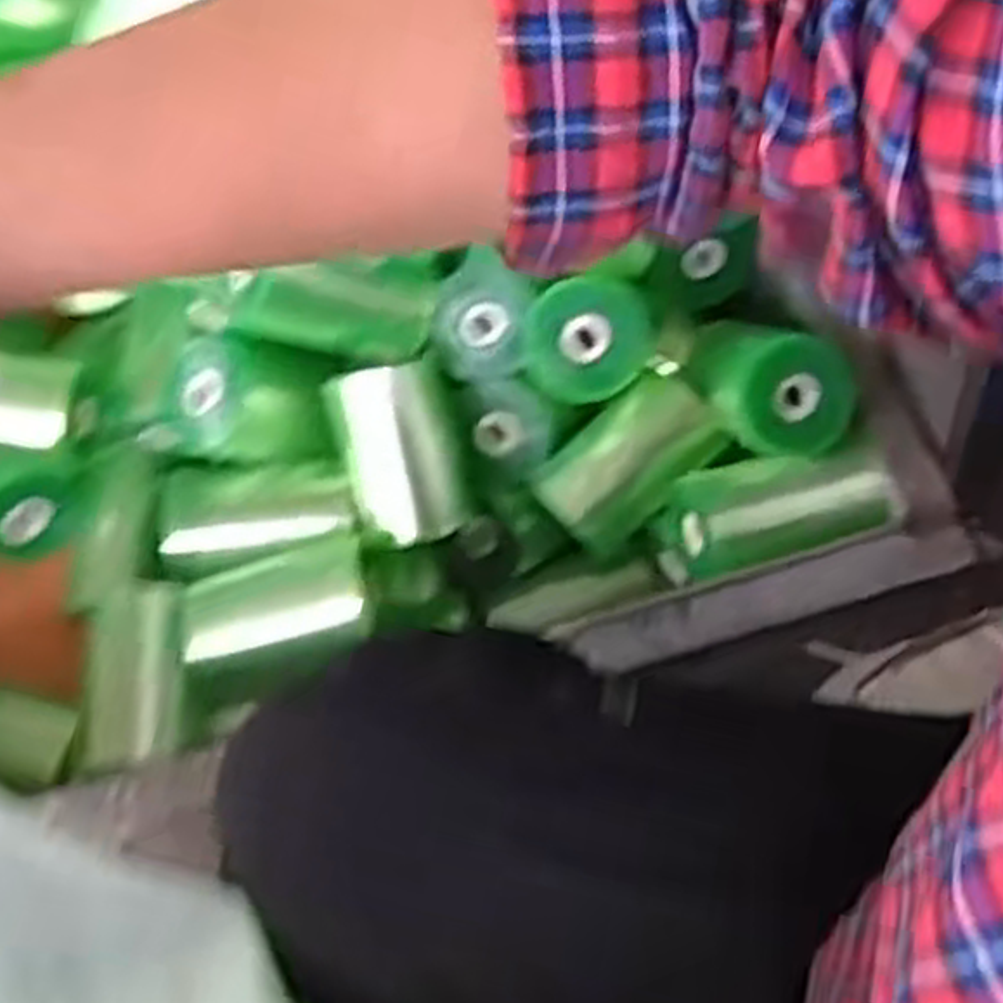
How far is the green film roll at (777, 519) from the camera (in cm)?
76.8
